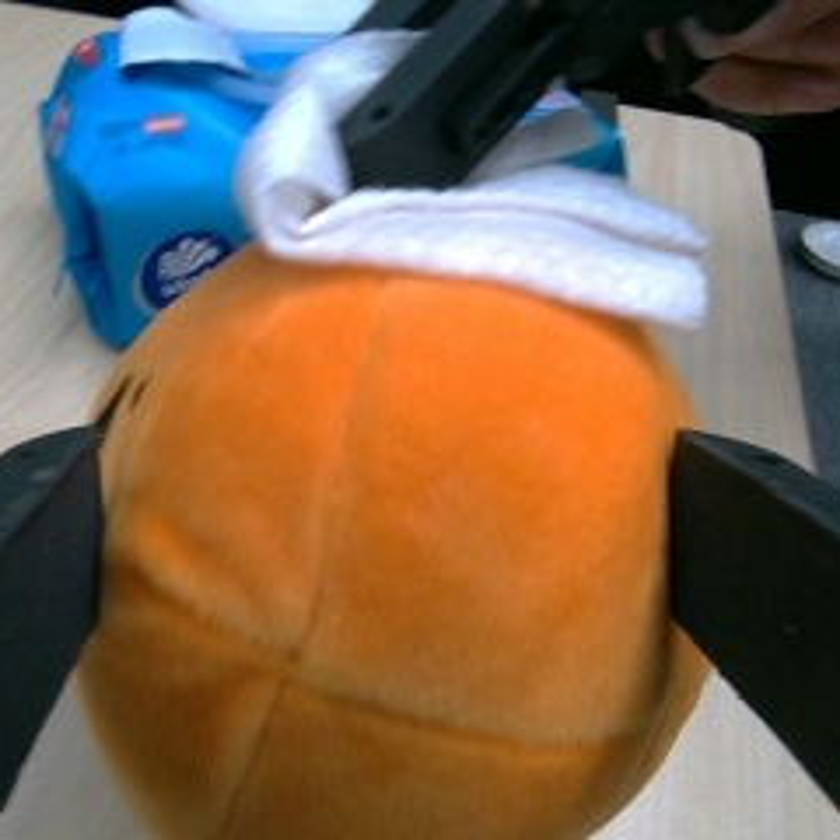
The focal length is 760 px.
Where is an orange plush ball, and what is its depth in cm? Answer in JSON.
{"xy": [393, 659], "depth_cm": 8.0}
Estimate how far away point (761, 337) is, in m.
0.287
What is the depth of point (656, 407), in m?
0.094
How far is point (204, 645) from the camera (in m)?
0.084
